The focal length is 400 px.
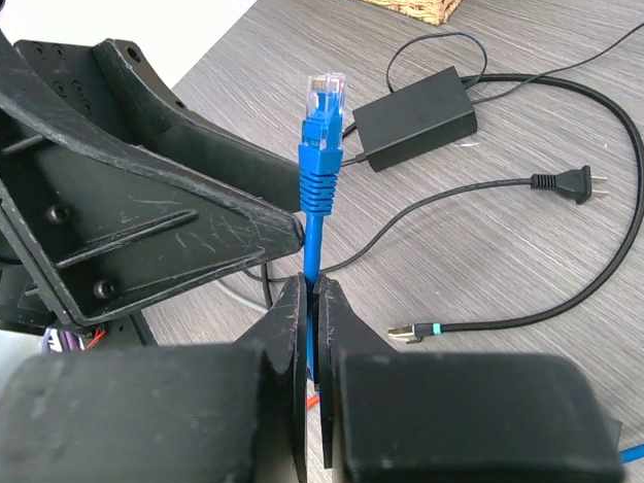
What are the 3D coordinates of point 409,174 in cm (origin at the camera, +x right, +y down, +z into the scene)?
(8.6, -6.5, 39.3)

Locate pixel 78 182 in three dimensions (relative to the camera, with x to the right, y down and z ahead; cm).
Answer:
(-8.1, -2.0, 13.3)

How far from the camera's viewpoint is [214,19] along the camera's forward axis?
2.092 ft

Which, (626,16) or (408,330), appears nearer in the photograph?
(408,330)

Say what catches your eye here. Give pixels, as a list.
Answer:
- blue cable (311,246)

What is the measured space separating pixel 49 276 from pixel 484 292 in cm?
29.6

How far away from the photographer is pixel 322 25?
1.717 feet

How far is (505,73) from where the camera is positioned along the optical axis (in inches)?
15.17

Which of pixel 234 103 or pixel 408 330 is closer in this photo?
pixel 408 330

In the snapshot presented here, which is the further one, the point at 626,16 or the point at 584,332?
the point at 626,16

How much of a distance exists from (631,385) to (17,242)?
1.145 ft

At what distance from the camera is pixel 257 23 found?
1.911 ft

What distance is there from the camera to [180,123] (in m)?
0.18

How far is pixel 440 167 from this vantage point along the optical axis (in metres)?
0.38

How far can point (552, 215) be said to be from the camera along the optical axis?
12.83 inches

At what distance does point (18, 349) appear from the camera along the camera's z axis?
53.4 centimetres

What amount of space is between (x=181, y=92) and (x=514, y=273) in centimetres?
51.6

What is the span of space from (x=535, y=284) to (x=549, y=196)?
0.08m
